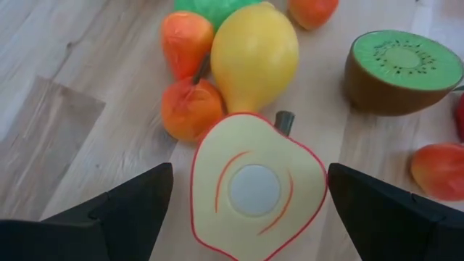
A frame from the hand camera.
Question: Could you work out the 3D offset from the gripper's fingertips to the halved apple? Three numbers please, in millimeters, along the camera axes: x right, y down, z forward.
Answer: [-1, 1, -20]

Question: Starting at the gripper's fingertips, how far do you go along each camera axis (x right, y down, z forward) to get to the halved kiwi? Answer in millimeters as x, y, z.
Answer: [72, -50, 3]

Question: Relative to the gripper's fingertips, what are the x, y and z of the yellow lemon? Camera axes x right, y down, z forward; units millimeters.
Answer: [-1, -52, -10]

